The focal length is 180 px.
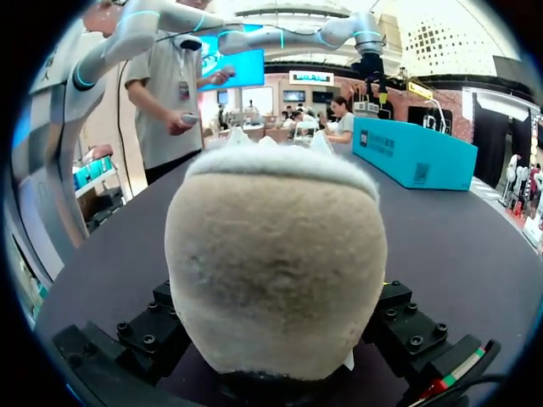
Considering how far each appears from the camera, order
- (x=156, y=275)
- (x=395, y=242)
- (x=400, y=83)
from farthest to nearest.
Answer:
(x=400, y=83), (x=395, y=242), (x=156, y=275)

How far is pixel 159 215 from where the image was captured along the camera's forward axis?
0.825 ft

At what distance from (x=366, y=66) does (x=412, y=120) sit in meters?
6.195

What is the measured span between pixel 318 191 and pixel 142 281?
0.197 m

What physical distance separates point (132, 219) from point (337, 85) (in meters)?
7.143

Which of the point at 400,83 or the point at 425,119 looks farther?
the point at 400,83

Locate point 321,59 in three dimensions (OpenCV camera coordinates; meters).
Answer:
(1.381, -5.427, 4.733)

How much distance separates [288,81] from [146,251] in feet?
22.576

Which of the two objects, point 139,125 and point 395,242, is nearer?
point 395,242

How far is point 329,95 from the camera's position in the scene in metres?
5.376

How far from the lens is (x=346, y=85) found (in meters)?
5.250

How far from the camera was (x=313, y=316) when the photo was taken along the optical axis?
0.042 metres

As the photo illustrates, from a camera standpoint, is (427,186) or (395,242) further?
(427,186)

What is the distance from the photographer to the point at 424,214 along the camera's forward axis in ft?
0.744

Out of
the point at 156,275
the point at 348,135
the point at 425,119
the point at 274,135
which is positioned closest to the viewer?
the point at 156,275

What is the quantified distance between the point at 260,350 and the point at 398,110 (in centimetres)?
719.6

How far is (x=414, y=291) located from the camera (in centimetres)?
11.7

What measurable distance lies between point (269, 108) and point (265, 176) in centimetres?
654.7

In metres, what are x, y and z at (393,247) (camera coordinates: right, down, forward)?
(0.126, 0.044, 0.173)

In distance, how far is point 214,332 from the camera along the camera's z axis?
0.135 ft

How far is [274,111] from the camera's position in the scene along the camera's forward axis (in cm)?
559.1

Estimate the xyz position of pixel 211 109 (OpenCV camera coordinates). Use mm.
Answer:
(-1932, -2670, 4026)

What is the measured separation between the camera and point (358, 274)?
43 millimetres
